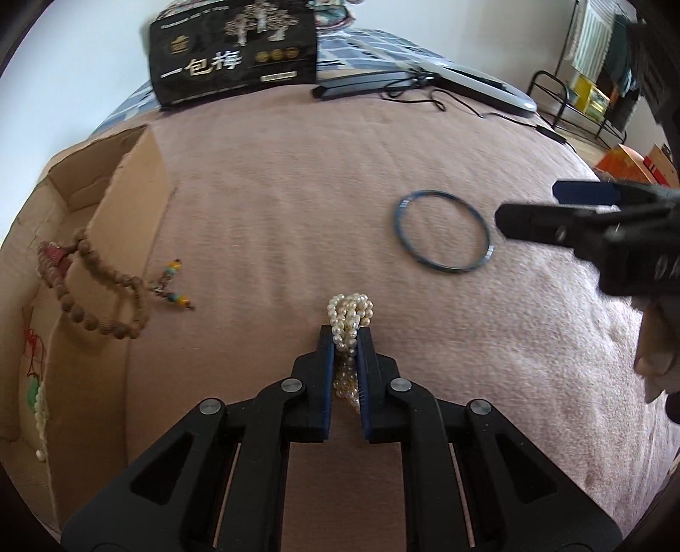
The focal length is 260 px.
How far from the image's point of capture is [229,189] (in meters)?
0.177

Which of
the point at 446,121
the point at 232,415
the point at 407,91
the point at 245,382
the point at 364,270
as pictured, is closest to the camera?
the point at 232,415

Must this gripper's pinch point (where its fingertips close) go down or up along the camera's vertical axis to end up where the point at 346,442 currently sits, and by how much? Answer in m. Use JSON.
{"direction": "down", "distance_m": 0.042}

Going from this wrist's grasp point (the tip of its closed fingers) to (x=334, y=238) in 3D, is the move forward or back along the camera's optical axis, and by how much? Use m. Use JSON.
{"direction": "forward", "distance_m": 0.024}

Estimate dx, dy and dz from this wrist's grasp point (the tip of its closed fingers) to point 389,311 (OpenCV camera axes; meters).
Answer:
(0.025, -0.012, 0.000)

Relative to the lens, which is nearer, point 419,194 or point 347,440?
point 347,440

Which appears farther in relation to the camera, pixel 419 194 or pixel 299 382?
pixel 419 194

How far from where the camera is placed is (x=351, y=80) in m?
0.265

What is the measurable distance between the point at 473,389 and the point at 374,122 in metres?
0.249

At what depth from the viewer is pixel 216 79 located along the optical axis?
0.250 meters

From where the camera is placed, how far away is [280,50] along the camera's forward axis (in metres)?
0.251

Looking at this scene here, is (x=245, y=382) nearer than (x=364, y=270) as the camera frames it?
Yes

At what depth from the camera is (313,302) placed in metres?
0.132

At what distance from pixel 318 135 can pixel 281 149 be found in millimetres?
38

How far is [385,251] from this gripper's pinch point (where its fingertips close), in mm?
55

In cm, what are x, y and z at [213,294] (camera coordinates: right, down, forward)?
(-7.0, 1.5, 13.1)

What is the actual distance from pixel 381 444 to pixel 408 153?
0.216 metres

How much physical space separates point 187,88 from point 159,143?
0.325 feet

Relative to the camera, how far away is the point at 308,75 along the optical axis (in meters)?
0.291

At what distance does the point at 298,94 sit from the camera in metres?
0.277

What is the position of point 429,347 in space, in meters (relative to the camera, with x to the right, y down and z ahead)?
(0.044, 0.040, 0.121)

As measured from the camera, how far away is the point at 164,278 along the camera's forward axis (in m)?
0.126

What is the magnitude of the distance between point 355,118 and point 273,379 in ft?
0.818

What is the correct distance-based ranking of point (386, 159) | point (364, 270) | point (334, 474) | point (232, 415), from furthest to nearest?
1. point (386, 159)
2. point (364, 270)
3. point (334, 474)
4. point (232, 415)

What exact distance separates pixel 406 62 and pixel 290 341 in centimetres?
66.2

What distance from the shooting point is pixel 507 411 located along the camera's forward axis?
100 mm

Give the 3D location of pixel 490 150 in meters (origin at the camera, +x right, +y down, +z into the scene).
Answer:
(0.162, -0.127, 0.230)
